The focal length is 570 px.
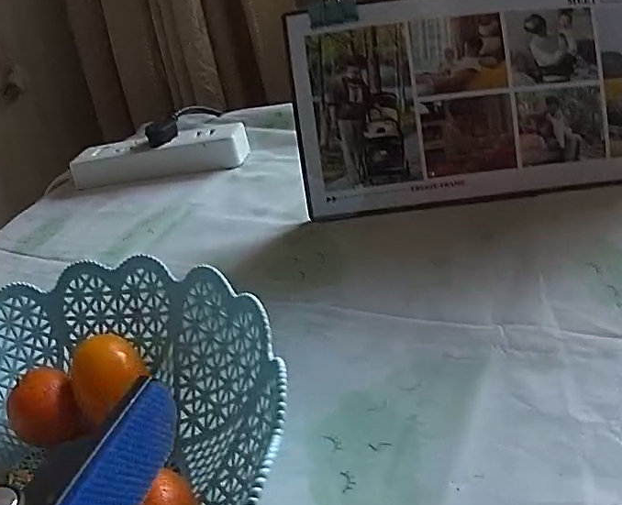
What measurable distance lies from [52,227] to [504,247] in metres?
0.382

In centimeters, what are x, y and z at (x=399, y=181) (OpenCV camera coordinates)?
(5.9, -4.8, 37.3)

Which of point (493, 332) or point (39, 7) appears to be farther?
point (39, 7)

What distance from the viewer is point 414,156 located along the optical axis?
36.7cm

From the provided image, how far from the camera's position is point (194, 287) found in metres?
0.252

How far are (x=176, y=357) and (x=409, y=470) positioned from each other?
11.8 centimetres

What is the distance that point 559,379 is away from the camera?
0.221 meters

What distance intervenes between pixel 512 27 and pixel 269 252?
0.720 ft

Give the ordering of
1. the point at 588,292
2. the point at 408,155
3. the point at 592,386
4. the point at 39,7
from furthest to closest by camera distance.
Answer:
the point at 39,7 > the point at 408,155 > the point at 588,292 > the point at 592,386

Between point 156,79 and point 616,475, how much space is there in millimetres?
821

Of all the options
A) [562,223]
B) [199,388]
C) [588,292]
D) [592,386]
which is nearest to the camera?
[592,386]

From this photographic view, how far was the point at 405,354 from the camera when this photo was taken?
259 mm

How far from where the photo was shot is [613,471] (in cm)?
17.5

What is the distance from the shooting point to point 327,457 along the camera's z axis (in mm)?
217

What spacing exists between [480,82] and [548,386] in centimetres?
21.4

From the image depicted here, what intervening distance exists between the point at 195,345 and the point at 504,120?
0.245m

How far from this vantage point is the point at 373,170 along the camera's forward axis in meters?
0.374

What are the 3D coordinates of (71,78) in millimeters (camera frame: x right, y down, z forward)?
(-406, -278, 843)

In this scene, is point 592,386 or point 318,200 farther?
point 318,200

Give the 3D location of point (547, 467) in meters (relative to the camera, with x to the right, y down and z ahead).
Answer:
(0.085, 0.082, 0.186)

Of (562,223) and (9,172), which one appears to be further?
(9,172)

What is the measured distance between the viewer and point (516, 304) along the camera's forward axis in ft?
0.887

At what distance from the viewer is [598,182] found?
0.352 m
